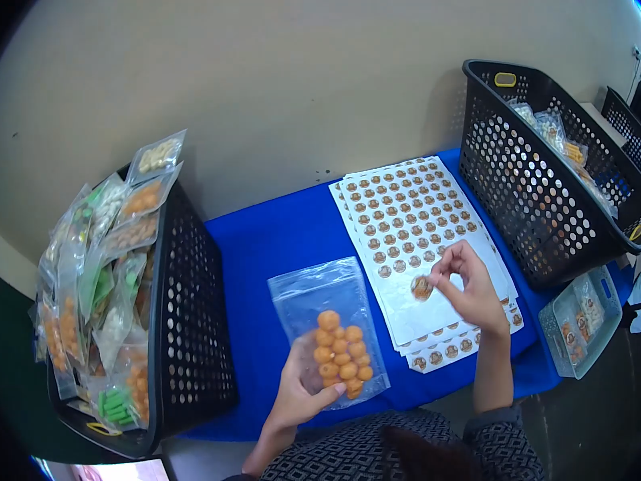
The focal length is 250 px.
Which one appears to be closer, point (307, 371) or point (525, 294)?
point (307, 371)

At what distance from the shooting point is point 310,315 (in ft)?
0.80

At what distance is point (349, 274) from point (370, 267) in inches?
12.58

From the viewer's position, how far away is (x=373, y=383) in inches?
9.73

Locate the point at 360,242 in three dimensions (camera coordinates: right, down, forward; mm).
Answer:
(98, 5, 602)

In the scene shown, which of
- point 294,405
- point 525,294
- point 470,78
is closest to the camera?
point 294,405

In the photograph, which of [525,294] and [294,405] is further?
[525,294]

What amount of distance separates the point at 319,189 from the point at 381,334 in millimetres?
436

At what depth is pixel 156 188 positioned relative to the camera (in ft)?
1.11

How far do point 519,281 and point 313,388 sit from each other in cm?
55.2

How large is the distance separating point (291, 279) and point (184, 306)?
0.22 m

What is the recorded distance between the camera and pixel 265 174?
64.4 cm

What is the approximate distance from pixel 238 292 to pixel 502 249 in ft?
2.27

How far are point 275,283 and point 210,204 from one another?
0.52 meters

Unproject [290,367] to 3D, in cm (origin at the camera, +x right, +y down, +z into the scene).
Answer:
(-3.4, 13.8, 24.0)

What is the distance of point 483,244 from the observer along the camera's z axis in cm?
53.5

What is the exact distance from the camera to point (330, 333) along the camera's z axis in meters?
0.24

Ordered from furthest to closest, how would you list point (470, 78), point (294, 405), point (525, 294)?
point (525, 294) > point (470, 78) > point (294, 405)

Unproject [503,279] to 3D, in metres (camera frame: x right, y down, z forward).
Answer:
(0.448, 0.101, 0.477)

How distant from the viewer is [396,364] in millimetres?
454

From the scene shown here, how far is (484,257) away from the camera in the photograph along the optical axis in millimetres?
519

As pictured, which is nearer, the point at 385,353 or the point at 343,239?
the point at 385,353

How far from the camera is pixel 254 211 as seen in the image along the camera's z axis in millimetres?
716
